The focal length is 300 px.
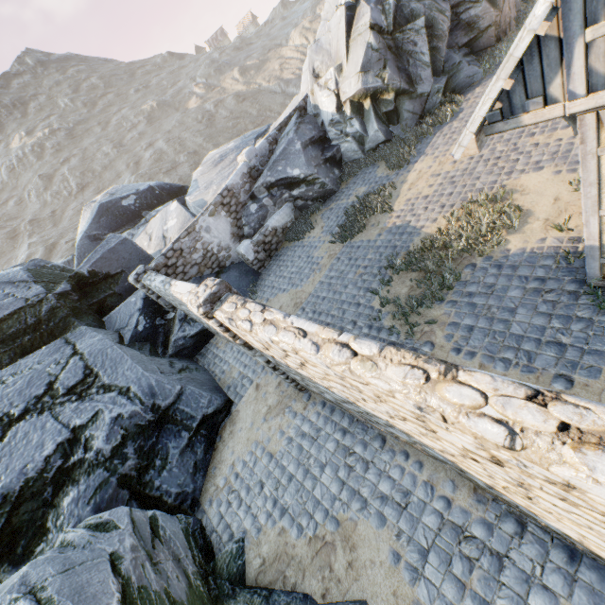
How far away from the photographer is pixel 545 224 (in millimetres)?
5957

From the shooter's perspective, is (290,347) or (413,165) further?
(413,165)

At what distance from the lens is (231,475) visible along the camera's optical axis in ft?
21.9

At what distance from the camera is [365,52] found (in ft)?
36.3

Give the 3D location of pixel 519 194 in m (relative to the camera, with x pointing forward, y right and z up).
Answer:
(6.82, 4.89, 2.44)

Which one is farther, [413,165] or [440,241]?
[413,165]

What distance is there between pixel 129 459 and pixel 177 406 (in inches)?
54.2

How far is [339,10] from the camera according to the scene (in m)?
11.7

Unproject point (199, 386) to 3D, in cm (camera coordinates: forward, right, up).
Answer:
(812, -275, -224)

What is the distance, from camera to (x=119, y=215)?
1758cm

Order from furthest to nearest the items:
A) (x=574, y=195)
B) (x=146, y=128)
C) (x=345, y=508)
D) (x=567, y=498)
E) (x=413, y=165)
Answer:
(x=146, y=128)
(x=413, y=165)
(x=574, y=195)
(x=345, y=508)
(x=567, y=498)

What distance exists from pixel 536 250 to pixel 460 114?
294 inches

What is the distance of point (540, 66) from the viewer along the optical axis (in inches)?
117

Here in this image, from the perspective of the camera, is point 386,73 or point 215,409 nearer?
point 215,409

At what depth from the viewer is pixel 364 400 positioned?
3.66 meters

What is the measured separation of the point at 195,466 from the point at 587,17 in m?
9.05

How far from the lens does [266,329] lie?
400cm

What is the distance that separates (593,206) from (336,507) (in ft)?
18.6

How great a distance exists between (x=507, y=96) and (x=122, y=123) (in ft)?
246

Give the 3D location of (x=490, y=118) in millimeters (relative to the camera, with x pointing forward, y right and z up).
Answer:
(3533, 2192, 2148)

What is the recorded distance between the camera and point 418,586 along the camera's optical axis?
3830 millimetres

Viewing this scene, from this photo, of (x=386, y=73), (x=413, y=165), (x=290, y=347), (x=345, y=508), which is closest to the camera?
(x=290, y=347)

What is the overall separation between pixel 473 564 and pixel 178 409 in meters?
6.22
